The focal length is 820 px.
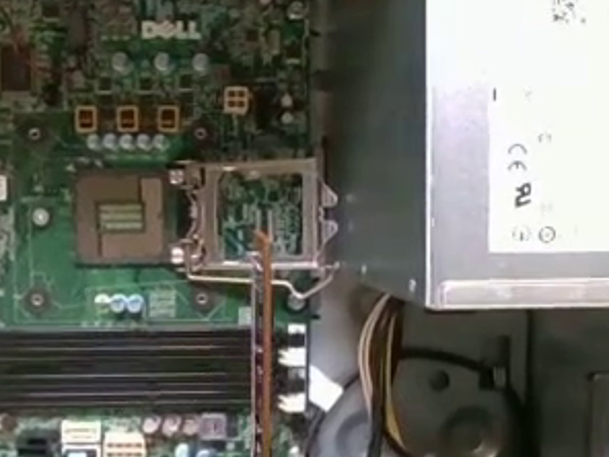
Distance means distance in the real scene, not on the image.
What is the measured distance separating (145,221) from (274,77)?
0.288 feet

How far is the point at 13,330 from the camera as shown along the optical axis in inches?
13.92

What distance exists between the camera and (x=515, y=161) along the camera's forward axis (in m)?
0.242

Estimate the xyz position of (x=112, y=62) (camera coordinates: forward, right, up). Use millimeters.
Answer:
(353, -85, 73)

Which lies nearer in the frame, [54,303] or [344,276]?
[54,303]

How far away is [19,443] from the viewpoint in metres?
0.345

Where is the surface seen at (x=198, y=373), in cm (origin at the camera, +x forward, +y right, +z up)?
(36.5, -4.8, -6.6)

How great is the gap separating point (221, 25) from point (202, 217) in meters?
0.087

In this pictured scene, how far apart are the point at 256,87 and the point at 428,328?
140 millimetres

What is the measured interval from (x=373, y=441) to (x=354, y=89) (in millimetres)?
162

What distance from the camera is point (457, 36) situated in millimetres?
239

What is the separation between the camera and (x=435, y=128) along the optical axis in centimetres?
23.9

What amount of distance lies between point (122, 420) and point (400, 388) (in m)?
0.133

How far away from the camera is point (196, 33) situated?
0.367m

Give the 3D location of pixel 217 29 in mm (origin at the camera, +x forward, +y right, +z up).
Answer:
(369, -40, 90)

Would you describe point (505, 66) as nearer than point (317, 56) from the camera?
Yes

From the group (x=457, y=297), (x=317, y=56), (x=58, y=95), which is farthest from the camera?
(x=317, y=56)

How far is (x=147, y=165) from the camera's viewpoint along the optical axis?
1.195ft

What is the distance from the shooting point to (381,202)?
0.288m

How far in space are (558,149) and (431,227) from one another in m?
0.043

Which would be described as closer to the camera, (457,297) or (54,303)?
(457,297)

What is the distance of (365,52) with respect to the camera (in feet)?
1.025

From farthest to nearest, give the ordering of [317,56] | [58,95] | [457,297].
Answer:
1. [317,56]
2. [58,95]
3. [457,297]
